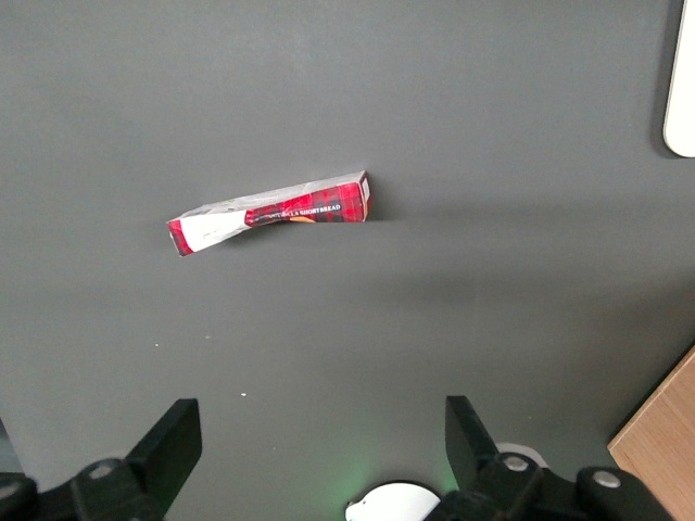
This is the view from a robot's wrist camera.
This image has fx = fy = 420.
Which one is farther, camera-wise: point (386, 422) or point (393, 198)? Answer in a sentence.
Between point (393, 198) and point (386, 422), the one that lies farther from the camera is point (386, 422).
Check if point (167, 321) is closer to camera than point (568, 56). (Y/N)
N.
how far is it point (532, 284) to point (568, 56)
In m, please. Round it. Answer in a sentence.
The real-world distance between point (532, 284) and point (568, 56) is approximately 0.27 m.
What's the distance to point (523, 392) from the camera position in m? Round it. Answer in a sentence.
From the viewpoint of this photo, point (523, 392) is 0.60 m away.
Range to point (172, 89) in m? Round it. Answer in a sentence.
The distance between the lens and point (172, 89) is 0.49 m.
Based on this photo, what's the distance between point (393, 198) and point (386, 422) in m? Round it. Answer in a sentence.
In the real scene, point (393, 198) and point (386, 422) are separated by 0.35 m, point to point.
